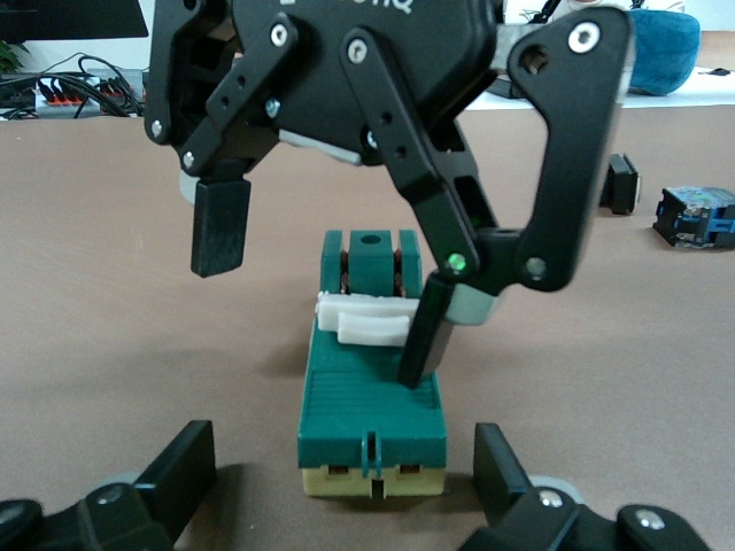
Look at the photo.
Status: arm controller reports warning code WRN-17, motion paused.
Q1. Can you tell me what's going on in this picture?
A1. A black robotic gripper hovers over a teal and cream electrical-looking device with a white lever on a brown tabletop, with another pair of black fingers at the bottom edge.

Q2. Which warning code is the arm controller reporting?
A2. The arm controller is reporting warning code WRN-17.

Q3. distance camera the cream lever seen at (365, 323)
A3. Depth: 145 mm.

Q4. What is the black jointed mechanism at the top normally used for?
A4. It is normally used for gripping and picking up objects.

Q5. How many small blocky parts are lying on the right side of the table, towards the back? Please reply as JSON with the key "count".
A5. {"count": 2}

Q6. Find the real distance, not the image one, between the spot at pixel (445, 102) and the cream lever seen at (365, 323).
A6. About 71 mm.

